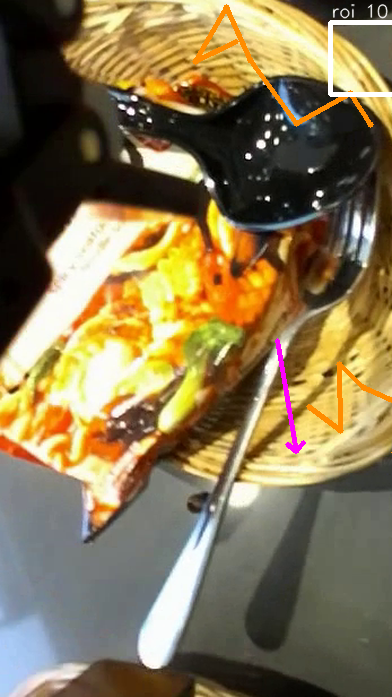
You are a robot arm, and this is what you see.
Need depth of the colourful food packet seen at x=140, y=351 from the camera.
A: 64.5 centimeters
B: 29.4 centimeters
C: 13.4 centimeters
B
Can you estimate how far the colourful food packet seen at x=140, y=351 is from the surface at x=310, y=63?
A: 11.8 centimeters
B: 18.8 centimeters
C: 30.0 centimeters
A
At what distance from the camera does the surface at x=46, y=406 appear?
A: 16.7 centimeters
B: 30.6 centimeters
B
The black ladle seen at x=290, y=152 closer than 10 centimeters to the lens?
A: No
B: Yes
A
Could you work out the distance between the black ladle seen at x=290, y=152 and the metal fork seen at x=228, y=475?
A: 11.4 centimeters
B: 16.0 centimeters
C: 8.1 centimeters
A
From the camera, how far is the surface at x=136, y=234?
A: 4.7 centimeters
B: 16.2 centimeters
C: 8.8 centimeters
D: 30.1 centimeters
D
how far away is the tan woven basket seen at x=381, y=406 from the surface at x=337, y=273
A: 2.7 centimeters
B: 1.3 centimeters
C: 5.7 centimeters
C
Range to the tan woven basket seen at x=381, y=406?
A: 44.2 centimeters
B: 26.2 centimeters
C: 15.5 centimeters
B
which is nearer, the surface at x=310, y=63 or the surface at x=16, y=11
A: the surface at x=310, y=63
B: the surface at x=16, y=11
B
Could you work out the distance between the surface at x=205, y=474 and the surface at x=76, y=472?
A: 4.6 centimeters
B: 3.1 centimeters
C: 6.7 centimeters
A
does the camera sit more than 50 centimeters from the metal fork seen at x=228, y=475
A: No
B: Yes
A
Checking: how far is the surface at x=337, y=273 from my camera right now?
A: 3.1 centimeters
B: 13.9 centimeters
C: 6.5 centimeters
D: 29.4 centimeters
D
